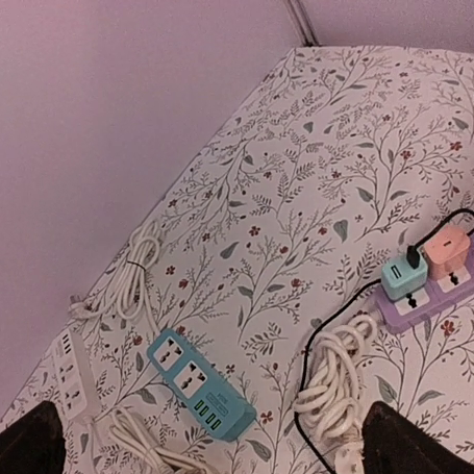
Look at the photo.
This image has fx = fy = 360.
Along the camera's left-right direction, which way would the teal power strip have to move to get closer to the white plug adapter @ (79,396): right or left? -> Left
Cutting the print down the middle and keeping only the right piece, would you still have most of the white plug adapter? -> No
